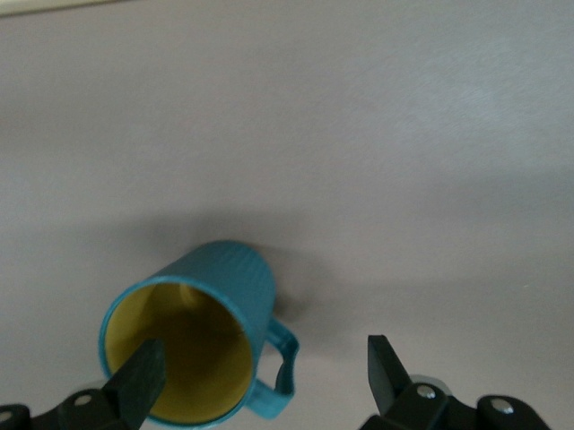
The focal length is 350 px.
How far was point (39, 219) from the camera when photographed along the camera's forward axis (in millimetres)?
265

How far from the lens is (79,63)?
24.3cm

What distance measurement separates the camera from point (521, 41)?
0.217m

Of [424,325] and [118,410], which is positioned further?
[424,325]

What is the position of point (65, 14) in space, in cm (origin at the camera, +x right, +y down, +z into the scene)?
(-15.6, -14.1, 24.0)

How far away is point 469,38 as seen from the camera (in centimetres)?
22.0

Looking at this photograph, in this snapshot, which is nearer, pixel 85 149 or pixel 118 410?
pixel 118 410

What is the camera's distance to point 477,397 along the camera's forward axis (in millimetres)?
253

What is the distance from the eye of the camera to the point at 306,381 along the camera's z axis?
264 millimetres

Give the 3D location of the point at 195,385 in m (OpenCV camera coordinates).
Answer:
(-0.055, 0.099, 0.202)

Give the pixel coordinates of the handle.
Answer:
(280, 376)

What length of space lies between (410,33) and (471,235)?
0.460ft

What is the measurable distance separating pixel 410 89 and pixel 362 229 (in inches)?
3.89

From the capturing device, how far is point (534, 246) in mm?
234

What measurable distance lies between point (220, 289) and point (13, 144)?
215mm

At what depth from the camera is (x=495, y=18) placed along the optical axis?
0.217m

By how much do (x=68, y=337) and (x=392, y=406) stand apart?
278 mm

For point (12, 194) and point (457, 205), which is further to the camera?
point (12, 194)
